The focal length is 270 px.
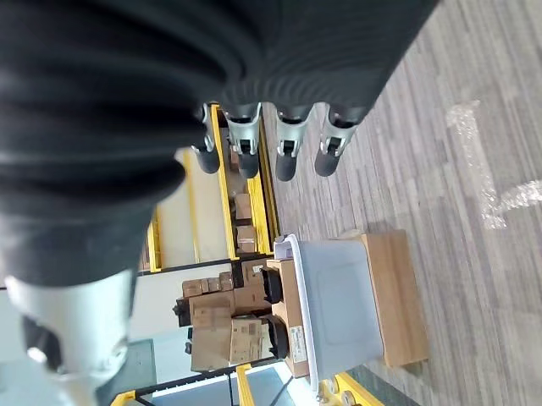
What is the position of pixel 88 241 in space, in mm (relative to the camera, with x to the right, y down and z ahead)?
(-46, 6, 72)

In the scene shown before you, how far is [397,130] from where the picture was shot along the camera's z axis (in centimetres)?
101.5

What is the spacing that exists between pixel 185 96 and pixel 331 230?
1.637 metres

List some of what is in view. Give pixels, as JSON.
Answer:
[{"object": "box", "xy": [338, 296]}]

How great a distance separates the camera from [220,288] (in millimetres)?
2701

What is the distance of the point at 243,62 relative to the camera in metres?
0.073

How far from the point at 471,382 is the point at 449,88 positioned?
2.974ft

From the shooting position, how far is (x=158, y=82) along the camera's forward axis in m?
0.062

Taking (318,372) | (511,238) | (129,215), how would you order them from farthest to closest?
(318,372) → (511,238) → (129,215)

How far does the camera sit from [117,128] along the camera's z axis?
6.0 cm

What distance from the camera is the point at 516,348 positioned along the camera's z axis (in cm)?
67.6

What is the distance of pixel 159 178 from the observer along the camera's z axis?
0.079 metres

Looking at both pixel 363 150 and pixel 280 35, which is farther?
pixel 363 150

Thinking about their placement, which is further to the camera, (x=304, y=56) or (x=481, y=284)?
(x=481, y=284)

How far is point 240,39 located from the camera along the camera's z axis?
0.064 metres

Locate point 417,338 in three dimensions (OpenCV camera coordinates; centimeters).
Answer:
(61.0, 46.5, 102.0)

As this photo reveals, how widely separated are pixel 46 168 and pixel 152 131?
2.5cm

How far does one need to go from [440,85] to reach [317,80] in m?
0.975
